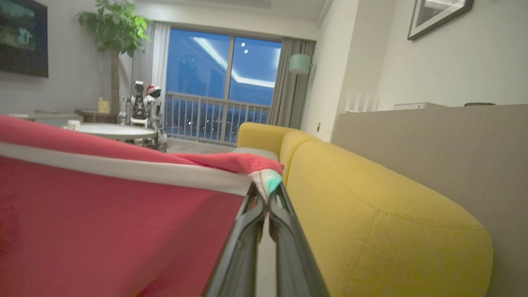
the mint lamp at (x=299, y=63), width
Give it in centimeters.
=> Roughly 30.9 cm.
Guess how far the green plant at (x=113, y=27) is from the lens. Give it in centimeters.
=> About 248.9 cm from the camera.
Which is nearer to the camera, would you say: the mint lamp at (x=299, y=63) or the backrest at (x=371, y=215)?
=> the backrest
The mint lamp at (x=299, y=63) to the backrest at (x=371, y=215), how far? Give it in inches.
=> My estimate is 112.4 in.
